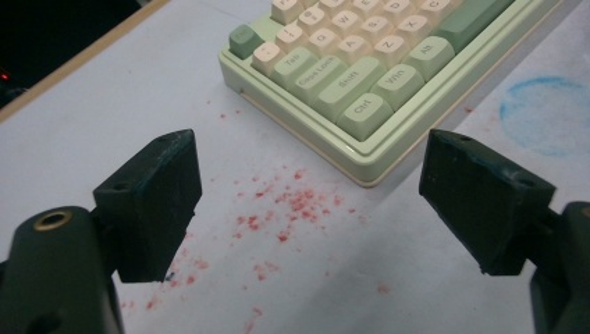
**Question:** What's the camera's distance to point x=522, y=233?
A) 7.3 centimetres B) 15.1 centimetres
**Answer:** A

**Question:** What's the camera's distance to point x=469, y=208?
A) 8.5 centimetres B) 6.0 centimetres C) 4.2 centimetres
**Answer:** A

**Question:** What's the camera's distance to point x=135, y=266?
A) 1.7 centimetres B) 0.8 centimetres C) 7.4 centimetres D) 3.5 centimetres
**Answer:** C

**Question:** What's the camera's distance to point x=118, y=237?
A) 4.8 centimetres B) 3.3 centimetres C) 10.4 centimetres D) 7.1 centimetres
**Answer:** D

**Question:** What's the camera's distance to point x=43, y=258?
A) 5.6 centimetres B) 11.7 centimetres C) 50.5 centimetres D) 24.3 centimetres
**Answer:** A

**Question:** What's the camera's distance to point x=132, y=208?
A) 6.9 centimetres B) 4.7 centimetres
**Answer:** A

